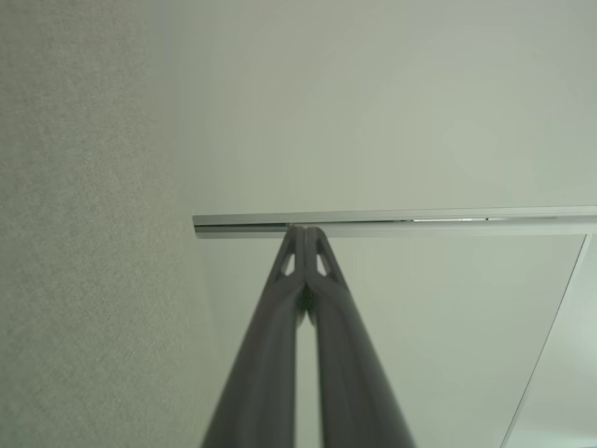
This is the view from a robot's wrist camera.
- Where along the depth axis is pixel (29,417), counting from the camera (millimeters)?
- 164 mm
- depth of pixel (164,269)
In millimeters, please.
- 310 mm
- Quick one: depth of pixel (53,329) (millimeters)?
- 182 mm
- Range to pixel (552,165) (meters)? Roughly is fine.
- 0.58 m
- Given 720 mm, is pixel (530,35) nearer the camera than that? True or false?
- true
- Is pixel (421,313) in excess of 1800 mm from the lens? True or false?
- false
